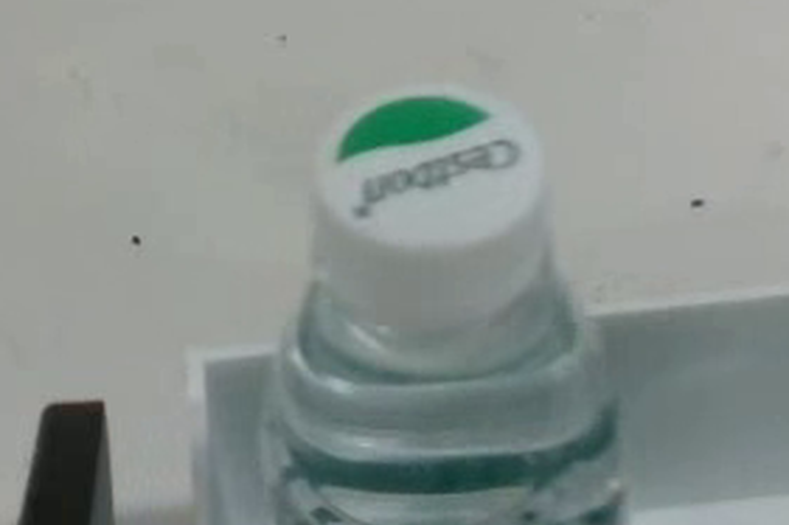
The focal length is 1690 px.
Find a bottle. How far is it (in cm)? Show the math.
Pixel: (442, 459)
Edge pixels: (267, 417), (608, 386)
Apparent size = √((608 - 267)² + (417 - 386)²) = 342 px
True size ≈ 5.1 cm
Depth = focal length · true size / apparent size = 1690 · 5.1 / 342 = 25.2 cm
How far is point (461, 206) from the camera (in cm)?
21.8
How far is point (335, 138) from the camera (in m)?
0.23
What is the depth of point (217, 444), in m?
0.36
